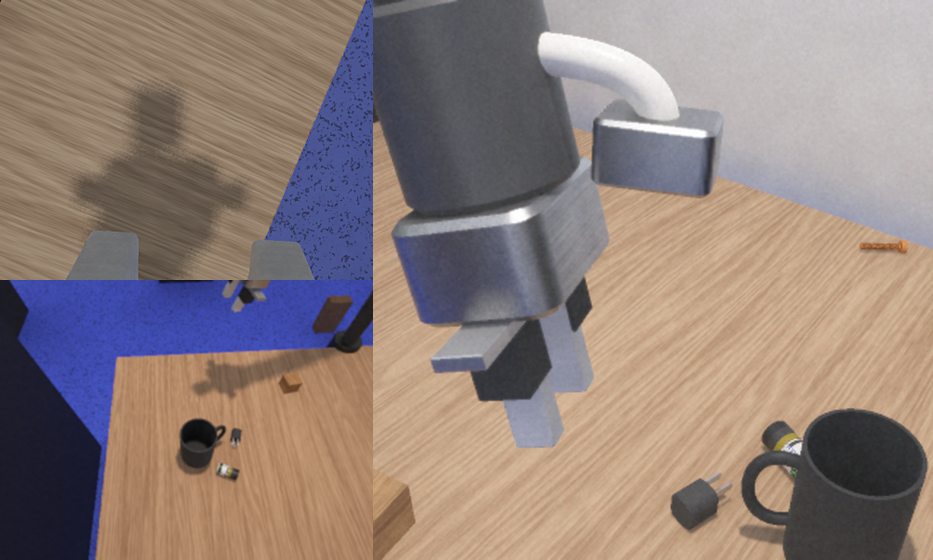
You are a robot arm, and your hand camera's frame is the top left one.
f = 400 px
Input: How far away from the viewer does the surface at (328, 165) sit?
A: 387.4 cm B: 114.8 cm C: 210.9 cm D: 62.4 cm
Output: B
Input: Is it the surface at (304, 250) or the surface at (277, 9) that's closer to the camera?
A: the surface at (304, 250) B: the surface at (277, 9)
Output: B
Input: Q: distance between the surface at (328, 165) and the surface at (23, 193)?
A: 251.4 cm B: 96.5 cm C: 155.7 cm D: 405.8 cm
Output: B
Input: Is the surface at (47, 78) in front of the surface at (316, 190), as seen from the camera?
A: Yes B: No
Output: A
